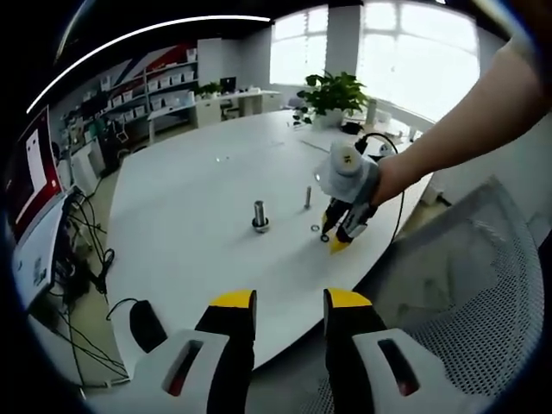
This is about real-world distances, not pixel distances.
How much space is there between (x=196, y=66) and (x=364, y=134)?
16.648 feet

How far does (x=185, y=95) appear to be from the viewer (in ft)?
7.877

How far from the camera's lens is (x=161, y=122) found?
3.662m

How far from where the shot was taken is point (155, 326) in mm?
192

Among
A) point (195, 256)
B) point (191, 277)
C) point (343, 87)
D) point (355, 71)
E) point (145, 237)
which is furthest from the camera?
point (355, 71)

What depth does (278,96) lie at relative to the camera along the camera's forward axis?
2.986m

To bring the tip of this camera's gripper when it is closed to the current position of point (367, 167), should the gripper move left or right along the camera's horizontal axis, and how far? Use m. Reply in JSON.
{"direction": "right", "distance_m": 0.105}

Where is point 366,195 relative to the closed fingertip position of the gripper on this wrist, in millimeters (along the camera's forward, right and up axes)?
(114, 114, 71)

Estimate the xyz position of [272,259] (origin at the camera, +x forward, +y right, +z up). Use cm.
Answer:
(32.5, -2.8, -9.0)

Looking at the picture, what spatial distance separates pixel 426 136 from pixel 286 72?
400.9 centimetres

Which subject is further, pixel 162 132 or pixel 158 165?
pixel 162 132

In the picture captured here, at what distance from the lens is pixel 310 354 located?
0.205 metres

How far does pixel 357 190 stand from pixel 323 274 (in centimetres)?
16.2

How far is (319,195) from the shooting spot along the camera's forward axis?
0.473 metres

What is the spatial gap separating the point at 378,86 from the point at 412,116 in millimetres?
650

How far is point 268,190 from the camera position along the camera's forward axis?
485 millimetres

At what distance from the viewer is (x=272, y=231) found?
14.79 inches

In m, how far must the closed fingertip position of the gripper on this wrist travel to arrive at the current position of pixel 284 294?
0.173

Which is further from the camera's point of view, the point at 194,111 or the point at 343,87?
the point at 194,111

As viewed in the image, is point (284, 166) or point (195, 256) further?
point (284, 166)

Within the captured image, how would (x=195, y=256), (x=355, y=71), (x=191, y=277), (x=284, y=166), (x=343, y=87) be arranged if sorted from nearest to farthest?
1. (x=191, y=277)
2. (x=195, y=256)
3. (x=284, y=166)
4. (x=343, y=87)
5. (x=355, y=71)

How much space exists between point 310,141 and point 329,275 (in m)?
0.642

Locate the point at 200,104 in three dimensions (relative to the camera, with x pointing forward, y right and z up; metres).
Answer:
(2.304, -1.373, 1.661)

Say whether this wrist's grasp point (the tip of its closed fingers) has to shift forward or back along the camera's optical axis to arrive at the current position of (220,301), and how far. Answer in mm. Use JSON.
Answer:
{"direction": "back", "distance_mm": 35}

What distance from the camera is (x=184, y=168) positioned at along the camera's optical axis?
584 mm

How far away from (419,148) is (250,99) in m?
3.713

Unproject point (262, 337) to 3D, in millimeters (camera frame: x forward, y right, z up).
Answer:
(218, -36, -186)
